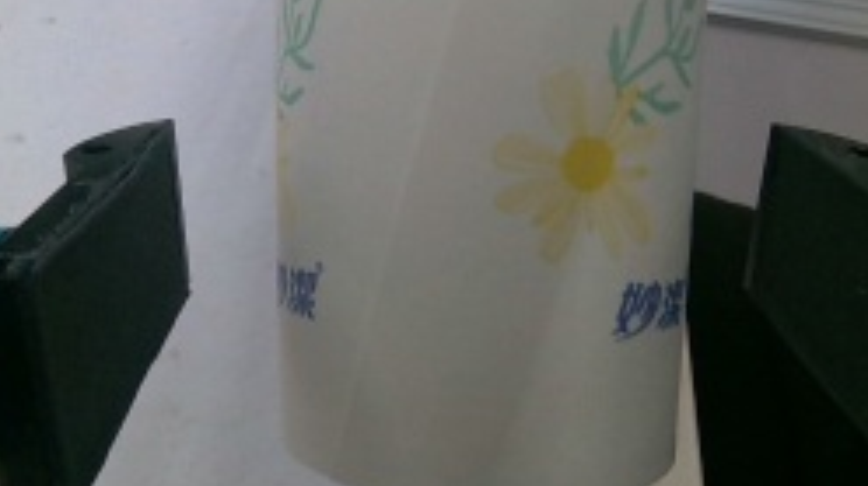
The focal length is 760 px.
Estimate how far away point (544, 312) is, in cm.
9.1
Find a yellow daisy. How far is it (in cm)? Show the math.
Pixel: (575, 194)
Edges: (574, 75), (574, 236)
Size in the image = 236 - 75 = 161 px
True size: about 1.9 cm
Distance = focal length * true size / size in the image = 760 * 1.9 / 161 = 9.0 cm
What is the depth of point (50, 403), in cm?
7.1
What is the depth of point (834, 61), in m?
1.10
